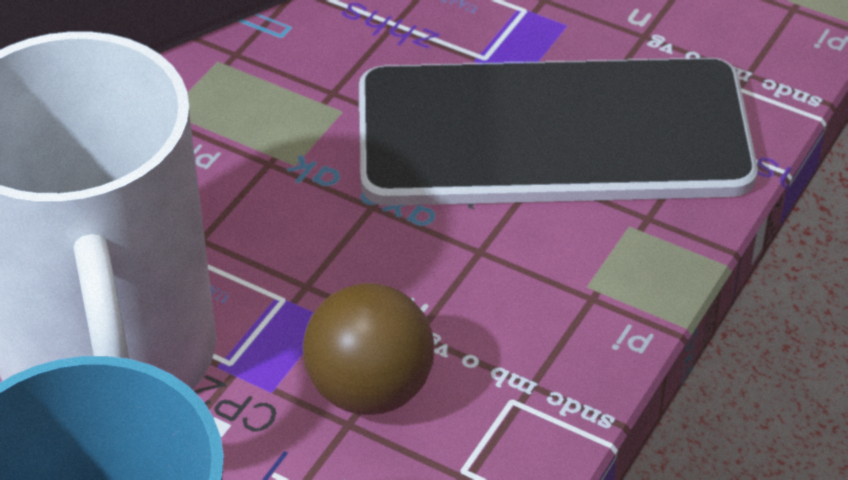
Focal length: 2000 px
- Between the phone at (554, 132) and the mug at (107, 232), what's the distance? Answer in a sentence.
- My estimate is 0.208 metres.
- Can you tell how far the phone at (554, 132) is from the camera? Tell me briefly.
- Somewhere near 0.740 metres.
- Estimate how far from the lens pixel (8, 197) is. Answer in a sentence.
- It's 0.580 metres away.
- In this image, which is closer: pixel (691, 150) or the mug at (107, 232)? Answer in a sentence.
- The mug at (107, 232) is closest.
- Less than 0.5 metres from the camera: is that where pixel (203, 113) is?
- No
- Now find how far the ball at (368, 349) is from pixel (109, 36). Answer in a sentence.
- It's about 0.127 metres.
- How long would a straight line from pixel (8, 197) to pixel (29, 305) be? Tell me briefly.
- Estimated: 0.048 metres.
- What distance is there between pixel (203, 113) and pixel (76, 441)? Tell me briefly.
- Just about 0.233 metres.
